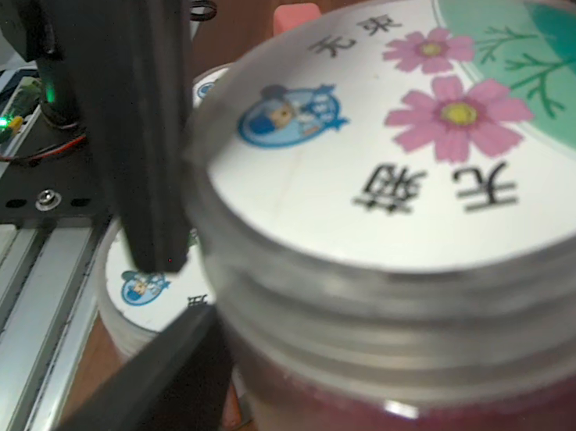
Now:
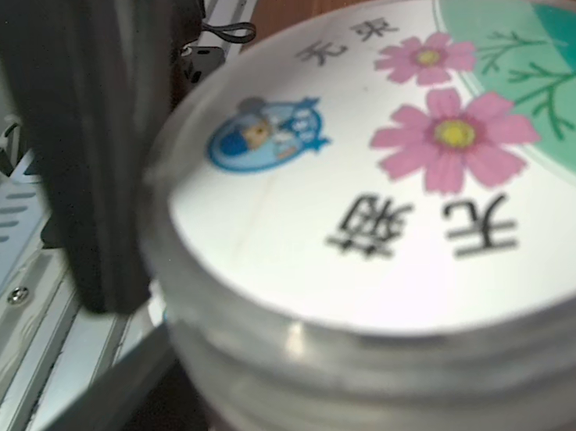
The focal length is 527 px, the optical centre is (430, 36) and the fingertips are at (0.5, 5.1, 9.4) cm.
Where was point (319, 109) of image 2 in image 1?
[335, 94]
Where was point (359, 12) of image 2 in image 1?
[364, 10]
